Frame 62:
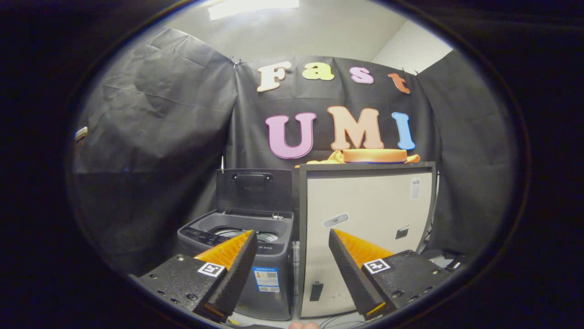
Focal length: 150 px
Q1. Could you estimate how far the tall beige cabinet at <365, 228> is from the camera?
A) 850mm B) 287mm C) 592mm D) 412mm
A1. B)

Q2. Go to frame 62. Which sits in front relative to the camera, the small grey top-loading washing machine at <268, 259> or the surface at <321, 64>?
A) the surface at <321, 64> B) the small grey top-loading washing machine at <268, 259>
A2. B)

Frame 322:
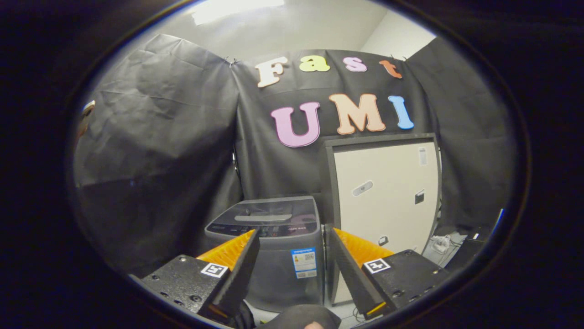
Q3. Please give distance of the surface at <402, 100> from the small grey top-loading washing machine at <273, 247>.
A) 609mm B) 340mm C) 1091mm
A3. A)

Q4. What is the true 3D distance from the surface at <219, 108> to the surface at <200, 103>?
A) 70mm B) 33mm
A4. A)

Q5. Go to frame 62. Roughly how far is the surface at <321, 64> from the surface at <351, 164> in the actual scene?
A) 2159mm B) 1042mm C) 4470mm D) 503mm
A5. B)

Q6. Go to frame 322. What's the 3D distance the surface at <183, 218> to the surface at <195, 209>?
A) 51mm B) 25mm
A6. A)

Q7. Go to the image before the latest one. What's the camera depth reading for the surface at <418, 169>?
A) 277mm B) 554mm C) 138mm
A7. A)

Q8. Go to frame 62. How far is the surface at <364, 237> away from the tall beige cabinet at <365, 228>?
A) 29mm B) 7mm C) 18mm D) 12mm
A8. A)

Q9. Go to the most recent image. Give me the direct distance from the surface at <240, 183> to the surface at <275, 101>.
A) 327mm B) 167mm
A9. A)

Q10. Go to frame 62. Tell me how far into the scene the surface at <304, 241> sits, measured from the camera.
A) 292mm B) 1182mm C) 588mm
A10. A)

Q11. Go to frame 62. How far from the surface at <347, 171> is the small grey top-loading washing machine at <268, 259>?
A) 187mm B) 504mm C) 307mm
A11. C)

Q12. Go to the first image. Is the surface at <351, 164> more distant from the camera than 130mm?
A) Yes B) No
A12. A)

